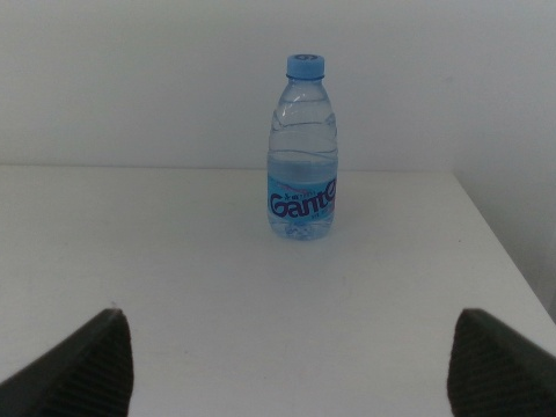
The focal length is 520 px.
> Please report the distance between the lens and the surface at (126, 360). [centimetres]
around 11.3 cm
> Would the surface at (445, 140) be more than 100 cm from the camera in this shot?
no
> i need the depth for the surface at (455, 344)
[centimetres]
around 11.6 cm
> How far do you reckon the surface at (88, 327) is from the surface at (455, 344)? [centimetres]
around 7.8 cm
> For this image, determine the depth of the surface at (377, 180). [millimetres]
around 634 mm
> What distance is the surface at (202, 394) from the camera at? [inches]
around 12.8 in
